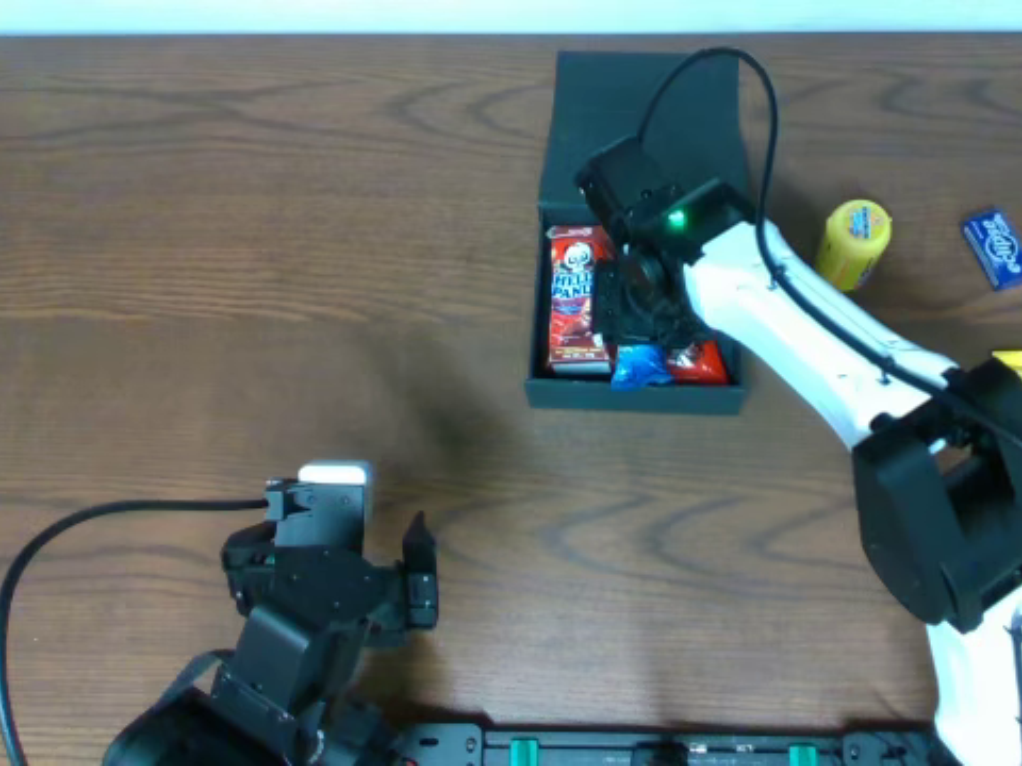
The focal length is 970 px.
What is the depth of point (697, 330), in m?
0.803
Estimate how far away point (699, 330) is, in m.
0.803
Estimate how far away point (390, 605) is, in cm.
62.8
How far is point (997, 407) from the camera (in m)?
0.484
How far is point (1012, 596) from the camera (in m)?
0.543
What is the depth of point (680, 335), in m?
0.800
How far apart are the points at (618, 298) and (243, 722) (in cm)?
42.9
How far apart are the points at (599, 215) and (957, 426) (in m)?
0.311
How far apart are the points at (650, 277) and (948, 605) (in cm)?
26.6
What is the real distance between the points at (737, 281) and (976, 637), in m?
0.243
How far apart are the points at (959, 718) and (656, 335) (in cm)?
35.8
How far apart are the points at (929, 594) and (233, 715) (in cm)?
37.1
